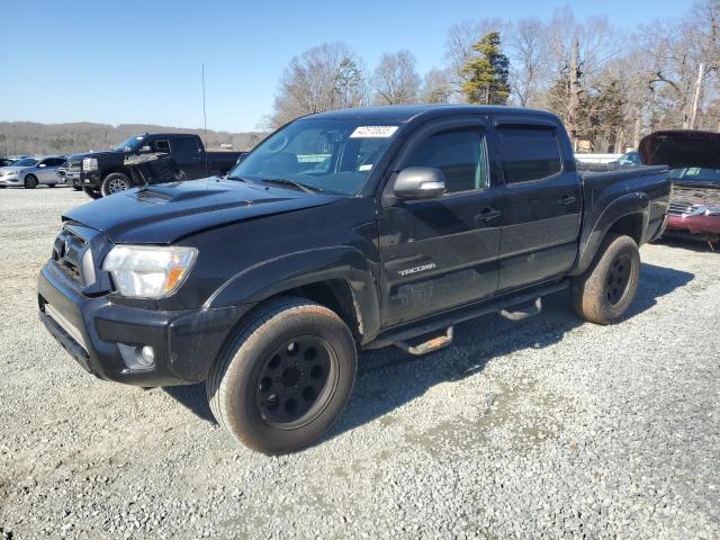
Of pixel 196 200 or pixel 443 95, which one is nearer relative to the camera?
pixel 196 200

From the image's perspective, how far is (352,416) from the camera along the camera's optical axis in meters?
3.21

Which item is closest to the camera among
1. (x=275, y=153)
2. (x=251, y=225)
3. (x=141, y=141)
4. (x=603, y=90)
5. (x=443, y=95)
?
(x=251, y=225)

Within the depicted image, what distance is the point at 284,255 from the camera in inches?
102

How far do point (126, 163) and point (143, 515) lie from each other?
1369 centimetres

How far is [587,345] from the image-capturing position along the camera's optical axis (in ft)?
14.3

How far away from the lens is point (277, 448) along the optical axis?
276 centimetres

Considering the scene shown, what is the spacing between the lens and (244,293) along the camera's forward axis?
247 centimetres

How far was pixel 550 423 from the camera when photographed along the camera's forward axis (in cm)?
314

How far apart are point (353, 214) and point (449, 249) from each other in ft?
2.57

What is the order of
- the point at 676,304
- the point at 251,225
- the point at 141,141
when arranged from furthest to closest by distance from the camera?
the point at 141,141 → the point at 676,304 → the point at 251,225

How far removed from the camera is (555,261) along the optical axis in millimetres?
4207

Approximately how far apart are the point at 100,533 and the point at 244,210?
1.61 m

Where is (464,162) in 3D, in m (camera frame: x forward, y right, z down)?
(3.53, 0.72, -0.74)

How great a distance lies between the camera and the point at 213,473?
8.69 feet

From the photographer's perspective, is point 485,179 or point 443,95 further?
point 443,95

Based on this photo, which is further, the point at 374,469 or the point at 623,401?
the point at 623,401

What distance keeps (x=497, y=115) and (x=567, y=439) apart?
232cm

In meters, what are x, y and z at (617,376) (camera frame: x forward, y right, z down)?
(3.77, 1.90, 0.79)

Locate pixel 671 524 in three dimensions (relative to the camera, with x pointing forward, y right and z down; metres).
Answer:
(2.31, 1.41, 1.15)

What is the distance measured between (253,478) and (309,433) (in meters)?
0.39

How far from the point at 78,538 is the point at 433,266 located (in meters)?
2.32

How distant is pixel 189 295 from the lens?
2.37 m
